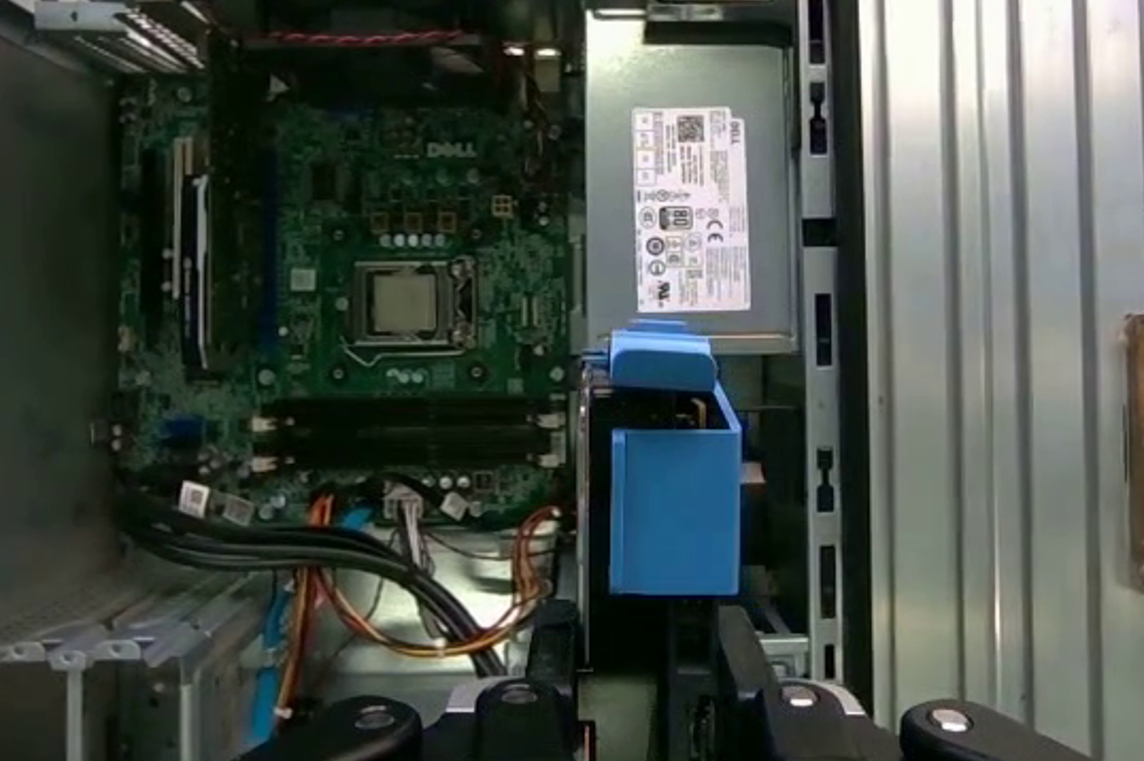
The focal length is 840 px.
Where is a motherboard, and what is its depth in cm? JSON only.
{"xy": [345, 277], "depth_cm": 45.4}
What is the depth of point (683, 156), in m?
0.319
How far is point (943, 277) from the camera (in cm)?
48.0
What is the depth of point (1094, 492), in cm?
47.8
